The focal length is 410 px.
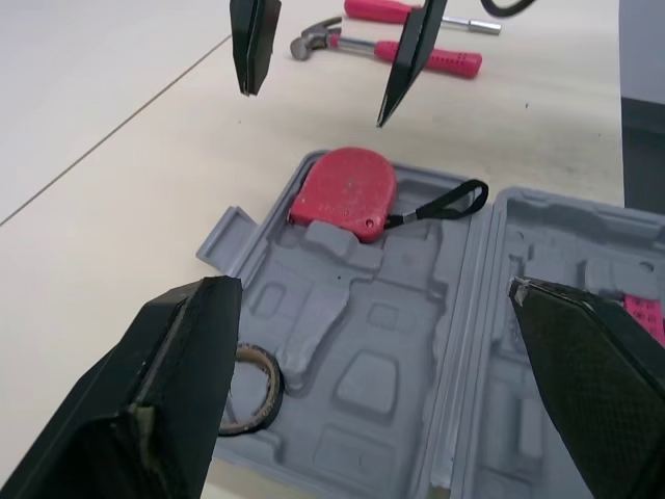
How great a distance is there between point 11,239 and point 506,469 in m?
0.327

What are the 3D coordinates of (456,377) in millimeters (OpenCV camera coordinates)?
(54, 56, 180)

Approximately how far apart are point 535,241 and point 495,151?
0.323ft

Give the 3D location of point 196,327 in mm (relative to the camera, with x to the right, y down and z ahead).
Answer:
(-23, 13, 70)

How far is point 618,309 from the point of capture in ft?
0.241

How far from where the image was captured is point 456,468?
158 millimetres

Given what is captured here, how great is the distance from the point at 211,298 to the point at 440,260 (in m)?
0.168

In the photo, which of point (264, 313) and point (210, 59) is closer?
point (264, 313)

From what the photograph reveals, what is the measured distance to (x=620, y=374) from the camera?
0.064 m

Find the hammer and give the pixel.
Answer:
(453, 62)

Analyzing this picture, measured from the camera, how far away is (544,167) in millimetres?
296

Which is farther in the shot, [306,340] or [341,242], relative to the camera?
[341,242]

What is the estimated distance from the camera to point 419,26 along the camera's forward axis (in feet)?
0.594

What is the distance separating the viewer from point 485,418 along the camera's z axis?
0.603 ft

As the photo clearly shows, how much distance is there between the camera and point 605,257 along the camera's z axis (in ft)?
0.774

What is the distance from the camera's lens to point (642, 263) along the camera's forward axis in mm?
233

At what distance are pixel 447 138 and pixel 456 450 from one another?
236 millimetres
